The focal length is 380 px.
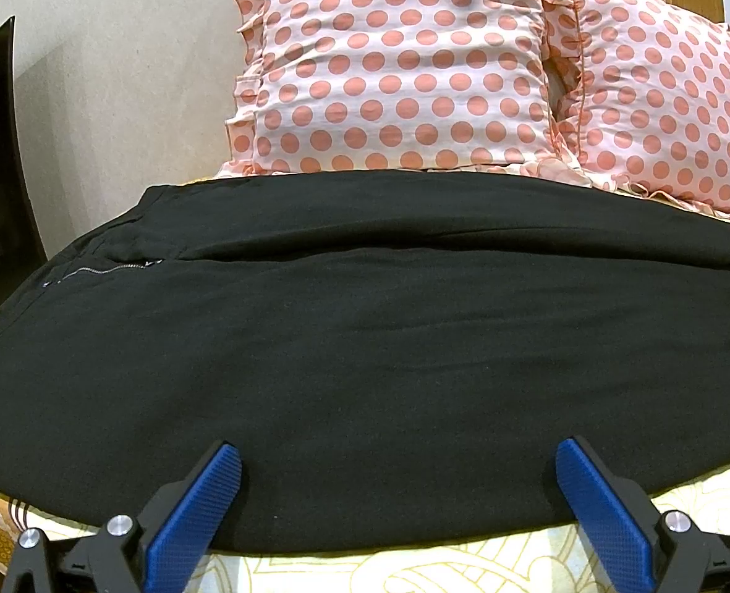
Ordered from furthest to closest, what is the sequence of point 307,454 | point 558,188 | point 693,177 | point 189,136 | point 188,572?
1. point 189,136
2. point 693,177
3. point 558,188
4. point 307,454
5. point 188,572

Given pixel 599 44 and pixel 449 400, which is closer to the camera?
pixel 449 400

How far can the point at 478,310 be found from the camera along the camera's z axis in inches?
7.03

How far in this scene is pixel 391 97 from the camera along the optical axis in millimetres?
435

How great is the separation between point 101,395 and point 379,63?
46.8 cm

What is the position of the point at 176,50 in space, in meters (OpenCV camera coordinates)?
(-0.351, -0.457, 0.526)

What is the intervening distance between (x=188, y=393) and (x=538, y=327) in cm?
15.4

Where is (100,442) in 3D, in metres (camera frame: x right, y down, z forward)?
(-0.105, 0.052, 0.114)

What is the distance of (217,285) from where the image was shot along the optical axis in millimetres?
215

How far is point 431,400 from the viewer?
0.421ft

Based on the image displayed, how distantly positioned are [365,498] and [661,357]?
145 millimetres

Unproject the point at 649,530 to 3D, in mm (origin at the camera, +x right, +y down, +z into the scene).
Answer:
(59, 47, 51)

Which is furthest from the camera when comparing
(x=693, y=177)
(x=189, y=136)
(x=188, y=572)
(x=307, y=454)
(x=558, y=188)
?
(x=189, y=136)

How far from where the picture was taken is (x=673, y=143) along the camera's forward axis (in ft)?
1.221

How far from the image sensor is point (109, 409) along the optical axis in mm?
129

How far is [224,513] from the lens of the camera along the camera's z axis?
3.56 inches

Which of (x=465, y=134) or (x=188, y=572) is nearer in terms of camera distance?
(x=188, y=572)

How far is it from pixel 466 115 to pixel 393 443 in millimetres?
436

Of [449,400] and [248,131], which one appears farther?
[248,131]

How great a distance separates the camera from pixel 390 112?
44.0 cm

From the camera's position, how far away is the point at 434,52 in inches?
16.27

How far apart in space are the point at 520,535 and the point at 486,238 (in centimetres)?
18.8

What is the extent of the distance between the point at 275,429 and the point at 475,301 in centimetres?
11.5
